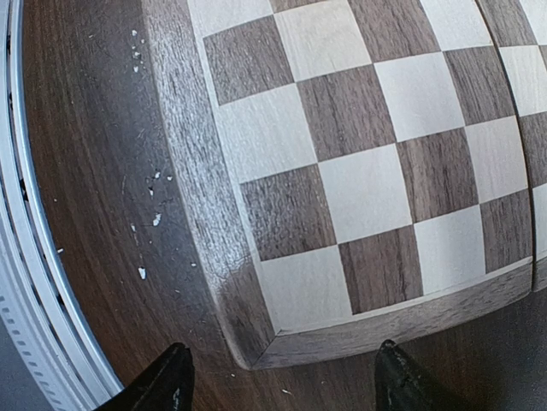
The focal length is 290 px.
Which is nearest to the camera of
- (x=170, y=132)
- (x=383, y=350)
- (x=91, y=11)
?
(x=383, y=350)

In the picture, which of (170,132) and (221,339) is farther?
(221,339)

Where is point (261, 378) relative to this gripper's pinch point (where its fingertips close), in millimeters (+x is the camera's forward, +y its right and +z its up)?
(53, -11, -45)

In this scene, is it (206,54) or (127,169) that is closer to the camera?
(206,54)

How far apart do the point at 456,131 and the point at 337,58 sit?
53 millimetres

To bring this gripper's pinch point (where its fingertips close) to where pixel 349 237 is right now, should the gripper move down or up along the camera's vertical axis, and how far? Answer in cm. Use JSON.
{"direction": "up", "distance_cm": 4.2}

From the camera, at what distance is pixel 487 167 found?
93 mm

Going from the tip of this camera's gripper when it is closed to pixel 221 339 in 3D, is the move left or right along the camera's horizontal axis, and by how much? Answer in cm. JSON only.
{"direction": "left", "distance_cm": 3.2}

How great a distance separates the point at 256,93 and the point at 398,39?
58mm

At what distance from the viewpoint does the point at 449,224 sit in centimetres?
9.8

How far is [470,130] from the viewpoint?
92mm

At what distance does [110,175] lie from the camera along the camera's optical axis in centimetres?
14.0

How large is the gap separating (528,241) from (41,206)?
0.274 meters

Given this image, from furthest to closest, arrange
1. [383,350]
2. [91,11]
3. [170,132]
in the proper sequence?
[91,11] → [170,132] → [383,350]

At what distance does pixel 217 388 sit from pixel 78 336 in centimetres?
10.9

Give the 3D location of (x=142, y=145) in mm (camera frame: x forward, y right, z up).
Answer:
(135, -69, 30)

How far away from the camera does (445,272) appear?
0.100m

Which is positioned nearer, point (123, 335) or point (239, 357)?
point (239, 357)

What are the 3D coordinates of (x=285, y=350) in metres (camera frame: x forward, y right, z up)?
(0.113, 0.003, -0.062)

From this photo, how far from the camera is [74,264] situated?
0.152 meters

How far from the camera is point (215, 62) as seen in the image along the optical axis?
0.333ft

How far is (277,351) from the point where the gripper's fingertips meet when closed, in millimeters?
23

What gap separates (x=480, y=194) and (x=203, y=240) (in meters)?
0.111

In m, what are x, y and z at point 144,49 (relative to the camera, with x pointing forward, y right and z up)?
(0.129, -0.071, 0.082)

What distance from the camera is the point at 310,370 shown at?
0.141 meters

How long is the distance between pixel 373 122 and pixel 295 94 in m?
0.030

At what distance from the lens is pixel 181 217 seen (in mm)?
137
